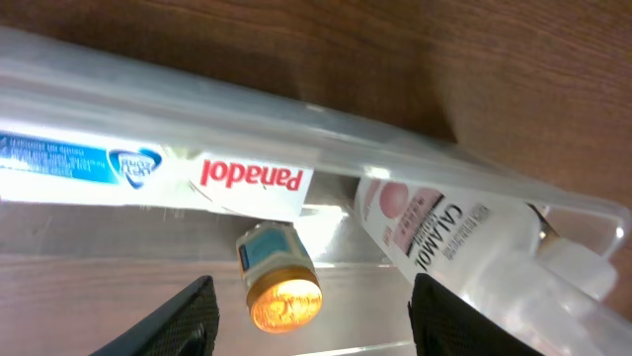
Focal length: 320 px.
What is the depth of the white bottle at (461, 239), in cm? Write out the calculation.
Actual span ≈ 12.0 cm
Opposite edges: (360, 185), (595, 311)
Apparent span = √((595 − 360)² + (311 − 185)²) = 267 px
Depth = focal length × actual span / apparent span = 320 × 12.0 / 267 = 14.4 cm
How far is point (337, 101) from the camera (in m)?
0.181
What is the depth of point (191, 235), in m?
0.191
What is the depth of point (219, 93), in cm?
15.4
